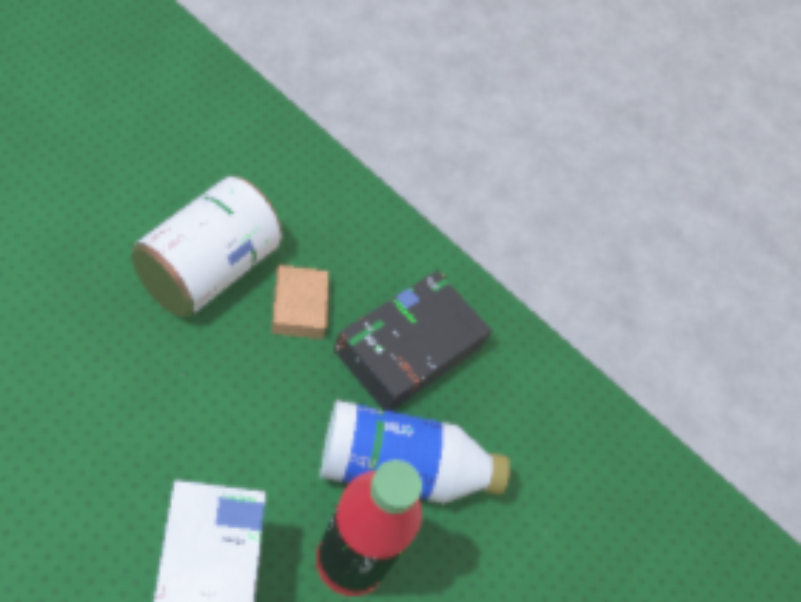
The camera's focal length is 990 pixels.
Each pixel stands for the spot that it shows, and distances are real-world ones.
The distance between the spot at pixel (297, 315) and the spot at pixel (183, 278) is 11 cm.
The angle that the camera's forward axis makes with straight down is 33°.
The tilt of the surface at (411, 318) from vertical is 90°.
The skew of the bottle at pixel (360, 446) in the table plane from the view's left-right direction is 7°.
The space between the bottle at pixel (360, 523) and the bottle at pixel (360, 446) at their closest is 2 cm.
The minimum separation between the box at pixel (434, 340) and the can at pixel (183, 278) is 9 cm.
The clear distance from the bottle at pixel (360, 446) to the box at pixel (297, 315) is 7 cm.
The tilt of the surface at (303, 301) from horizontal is 0°.
